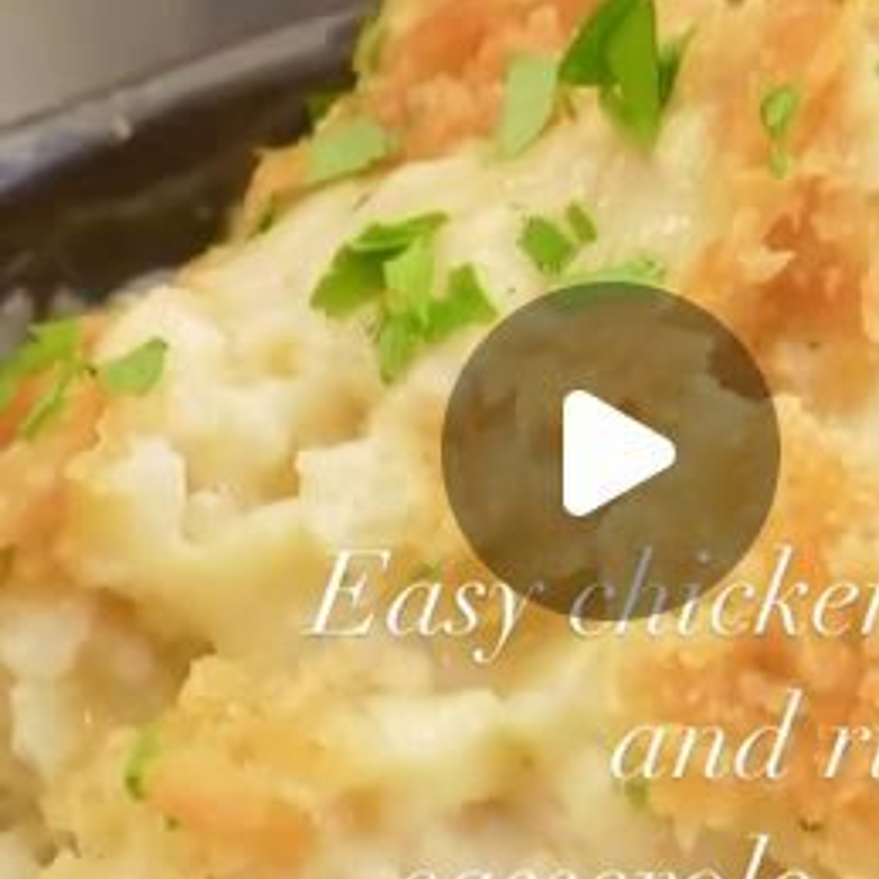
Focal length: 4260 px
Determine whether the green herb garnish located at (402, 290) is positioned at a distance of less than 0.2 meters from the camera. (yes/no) No.
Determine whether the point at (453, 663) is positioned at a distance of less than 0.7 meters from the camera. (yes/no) Yes.
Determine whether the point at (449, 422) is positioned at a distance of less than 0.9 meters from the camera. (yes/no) Yes.
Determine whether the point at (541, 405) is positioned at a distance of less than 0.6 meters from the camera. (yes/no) Yes.
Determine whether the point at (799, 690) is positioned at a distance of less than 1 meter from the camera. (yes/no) Yes.
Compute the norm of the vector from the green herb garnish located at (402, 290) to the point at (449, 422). 16 millimeters.
